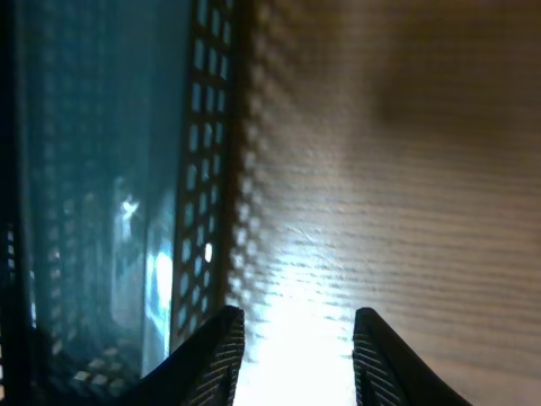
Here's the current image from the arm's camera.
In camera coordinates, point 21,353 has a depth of 21 cm.
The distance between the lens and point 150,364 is 20 cm.
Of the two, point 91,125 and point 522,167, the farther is point 91,125.
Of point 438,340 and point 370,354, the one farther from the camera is point 438,340.
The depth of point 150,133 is 17 cm.
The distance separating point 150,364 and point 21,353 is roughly 7 cm.
